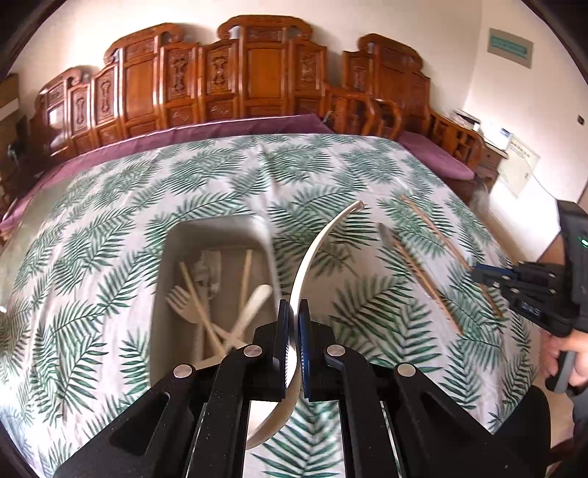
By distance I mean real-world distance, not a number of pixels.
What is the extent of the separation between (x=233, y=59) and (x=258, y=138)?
0.778 metres

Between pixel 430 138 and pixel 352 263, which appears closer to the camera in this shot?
pixel 352 263

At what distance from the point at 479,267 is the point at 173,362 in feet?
1.119

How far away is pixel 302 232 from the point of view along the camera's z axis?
1.087 ft

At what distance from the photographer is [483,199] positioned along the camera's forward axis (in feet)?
4.151

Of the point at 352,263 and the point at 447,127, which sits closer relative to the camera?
the point at 352,263

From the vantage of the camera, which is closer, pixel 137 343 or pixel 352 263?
pixel 137 343

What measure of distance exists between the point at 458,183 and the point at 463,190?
0.302 ft

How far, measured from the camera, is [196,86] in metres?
0.879

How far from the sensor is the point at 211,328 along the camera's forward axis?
21.1 centimetres

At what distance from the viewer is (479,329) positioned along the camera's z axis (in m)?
0.234

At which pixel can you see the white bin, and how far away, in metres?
(162, 294), 0.196 metres

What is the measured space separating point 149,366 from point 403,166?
0.675 metres

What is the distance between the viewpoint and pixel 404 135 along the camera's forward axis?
1094mm

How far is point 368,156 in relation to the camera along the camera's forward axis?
1.821ft

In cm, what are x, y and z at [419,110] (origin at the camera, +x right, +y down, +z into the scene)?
(88.0, -97.8, 117.8)

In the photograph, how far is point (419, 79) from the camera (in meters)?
1.039

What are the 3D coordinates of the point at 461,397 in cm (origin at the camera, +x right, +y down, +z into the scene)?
(20.3, 17.8, 17.2)
